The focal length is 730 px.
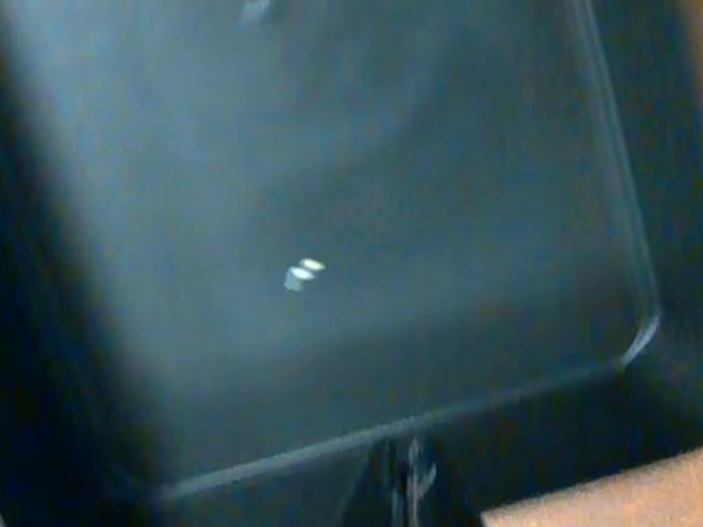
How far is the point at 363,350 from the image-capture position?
0.214 m

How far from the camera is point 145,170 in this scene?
0.204m

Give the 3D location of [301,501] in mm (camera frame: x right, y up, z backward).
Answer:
(-14, -69, -217)

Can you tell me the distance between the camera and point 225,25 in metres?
0.196

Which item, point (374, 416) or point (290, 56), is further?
point (374, 416)

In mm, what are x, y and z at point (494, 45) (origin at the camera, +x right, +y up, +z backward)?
(40, 61, -196)

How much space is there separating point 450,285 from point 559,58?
0.072m

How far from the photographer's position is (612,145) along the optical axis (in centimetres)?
20.1

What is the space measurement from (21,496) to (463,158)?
6.09 inches

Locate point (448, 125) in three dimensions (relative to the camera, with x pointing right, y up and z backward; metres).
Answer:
(0.028, 0.039, -0.201)

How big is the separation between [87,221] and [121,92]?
3.7cm

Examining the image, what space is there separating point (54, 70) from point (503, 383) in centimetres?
15.5

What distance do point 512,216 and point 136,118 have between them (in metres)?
0.109

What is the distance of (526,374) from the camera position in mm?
215

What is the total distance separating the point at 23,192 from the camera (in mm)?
206

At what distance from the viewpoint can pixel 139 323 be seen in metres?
0.213

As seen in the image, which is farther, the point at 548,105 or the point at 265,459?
the point at 265,459

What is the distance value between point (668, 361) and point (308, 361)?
108 mm

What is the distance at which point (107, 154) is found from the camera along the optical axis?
0.204 m

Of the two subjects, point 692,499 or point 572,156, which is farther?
point 692,499

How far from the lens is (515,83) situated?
19.8 centimetres
